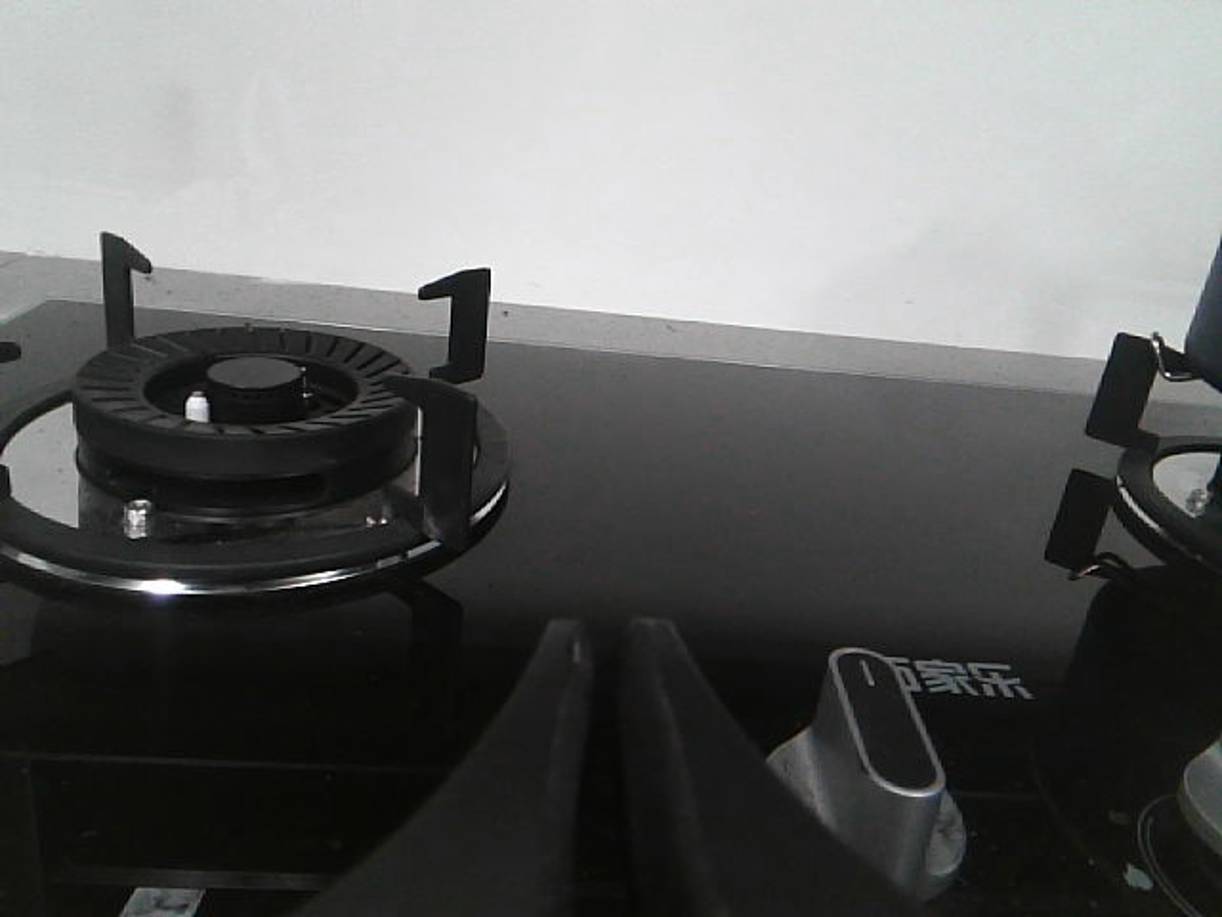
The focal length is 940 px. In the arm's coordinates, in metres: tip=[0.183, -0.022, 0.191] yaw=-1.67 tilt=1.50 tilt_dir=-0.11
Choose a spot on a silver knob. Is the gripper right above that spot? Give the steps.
Silver knob: at (875, 763)
Spot straight below the gripper: below the picture
Gap right in the picture: about 0.055 m
Gap up in the picture: about 0.041 m
Picture right, in the arm's axes = (cos(yaw), sin(yaw)) = (cos(-1.67), sin(-1.67)) = (-0.099, -0.995)
Picture up, in the arm's axes = (-sin(yaw), cos(yaw)) = (0.995, -0.099)
Move = gap right * picture right + gap up * picture up = 0.055 * (-0.099, -0.995) + 0.041 * (0.995, -0.099) = (0.035, -0.059) m
Goal = tip + move = (0.183, -0.022) + (0.035, -0.059) = (0.218, -0.081) m
Distance to move = sqrt(0.035^2 + (-0.059)^2) = 0.069 m
Lined up (within 0.02 m)? 0.069 >= 0.02, so no
